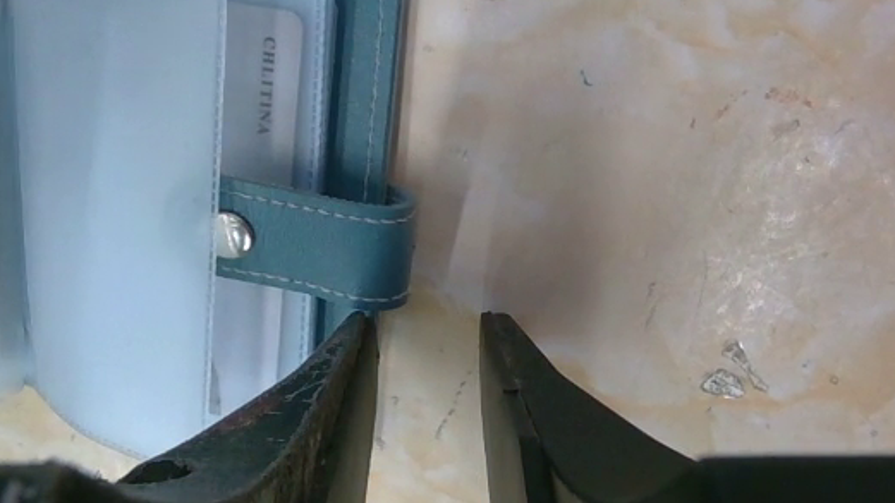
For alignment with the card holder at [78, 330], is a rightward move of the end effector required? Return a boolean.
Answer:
false
